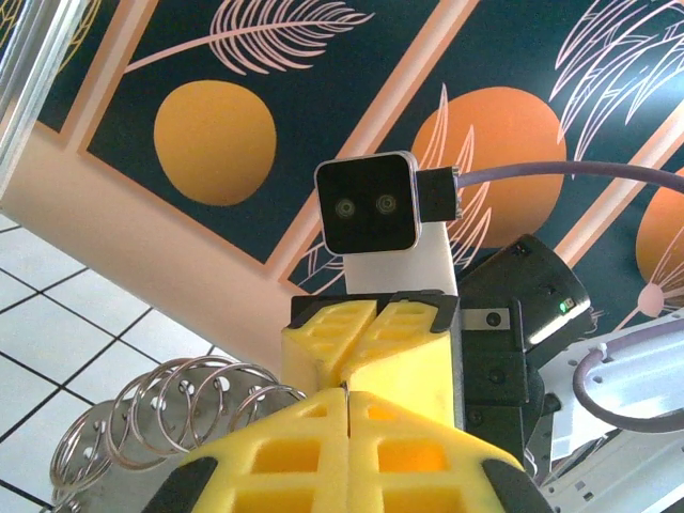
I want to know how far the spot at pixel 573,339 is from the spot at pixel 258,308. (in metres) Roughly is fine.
0.50
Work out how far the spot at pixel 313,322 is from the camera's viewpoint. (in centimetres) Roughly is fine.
14
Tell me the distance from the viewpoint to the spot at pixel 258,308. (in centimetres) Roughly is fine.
67
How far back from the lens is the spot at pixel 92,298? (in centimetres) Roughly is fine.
53
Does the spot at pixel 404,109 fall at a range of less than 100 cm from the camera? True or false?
true
